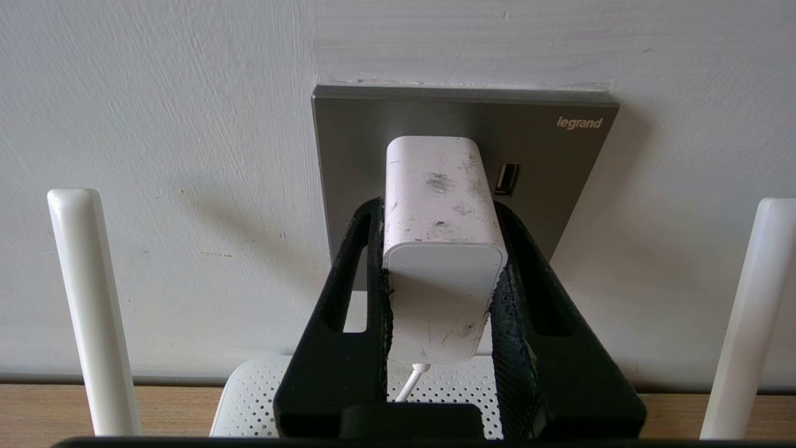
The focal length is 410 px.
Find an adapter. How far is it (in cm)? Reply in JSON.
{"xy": [442, 199], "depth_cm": 10.3}
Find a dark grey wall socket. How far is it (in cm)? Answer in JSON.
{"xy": [547, 162], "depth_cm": 12.7}
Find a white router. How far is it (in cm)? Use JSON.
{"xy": [261, 397], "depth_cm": 20.3}
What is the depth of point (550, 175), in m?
0.131
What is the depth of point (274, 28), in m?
0.107
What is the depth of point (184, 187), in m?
0.145
